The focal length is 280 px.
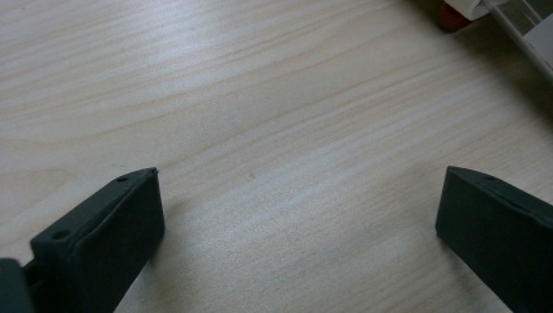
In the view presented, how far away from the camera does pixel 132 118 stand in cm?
14.1

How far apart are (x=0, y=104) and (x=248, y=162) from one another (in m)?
0.129

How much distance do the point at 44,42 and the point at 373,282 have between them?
21.2cm

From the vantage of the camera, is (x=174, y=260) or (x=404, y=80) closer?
(x=174, y=260)

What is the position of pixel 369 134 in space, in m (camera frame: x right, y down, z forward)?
(0.046, -0.011, 0.141)

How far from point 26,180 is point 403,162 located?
0.173 meters

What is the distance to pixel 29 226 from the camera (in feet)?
0.388

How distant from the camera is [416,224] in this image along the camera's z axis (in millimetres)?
123

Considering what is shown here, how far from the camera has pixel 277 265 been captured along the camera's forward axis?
0.115 m

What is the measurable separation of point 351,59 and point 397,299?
123mm

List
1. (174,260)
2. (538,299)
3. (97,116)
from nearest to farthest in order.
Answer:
(538,299)
(174,260)
(97,116)

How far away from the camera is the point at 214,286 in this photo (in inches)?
4.37

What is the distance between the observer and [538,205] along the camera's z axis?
67 millimetres

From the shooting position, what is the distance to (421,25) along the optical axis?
0.175 metres

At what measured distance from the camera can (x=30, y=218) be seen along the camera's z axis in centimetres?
11.9

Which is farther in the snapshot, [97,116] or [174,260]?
[97,116]

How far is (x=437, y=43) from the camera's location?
16.9 centimetres

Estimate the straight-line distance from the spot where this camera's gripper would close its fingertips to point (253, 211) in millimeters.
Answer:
27

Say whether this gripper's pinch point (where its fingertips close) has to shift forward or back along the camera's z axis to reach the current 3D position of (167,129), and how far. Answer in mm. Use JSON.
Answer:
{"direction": "forward", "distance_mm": 25}

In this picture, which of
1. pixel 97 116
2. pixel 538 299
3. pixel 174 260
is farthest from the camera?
pixel 97 116

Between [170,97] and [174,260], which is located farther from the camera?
[170,97]

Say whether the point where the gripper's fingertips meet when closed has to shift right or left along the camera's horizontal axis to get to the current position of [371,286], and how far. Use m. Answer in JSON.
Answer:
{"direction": "right", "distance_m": 0.028}

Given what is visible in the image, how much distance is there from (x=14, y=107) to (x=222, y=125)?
0.343ft

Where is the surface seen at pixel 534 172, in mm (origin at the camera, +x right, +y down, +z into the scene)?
(124, 8, 135)

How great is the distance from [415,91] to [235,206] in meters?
0.113

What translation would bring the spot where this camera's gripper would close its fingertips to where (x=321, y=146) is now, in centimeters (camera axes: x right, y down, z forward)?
(1.2, -1.2, 2.4)

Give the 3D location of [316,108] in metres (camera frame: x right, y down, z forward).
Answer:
(0.020, -0.025, 0.146)
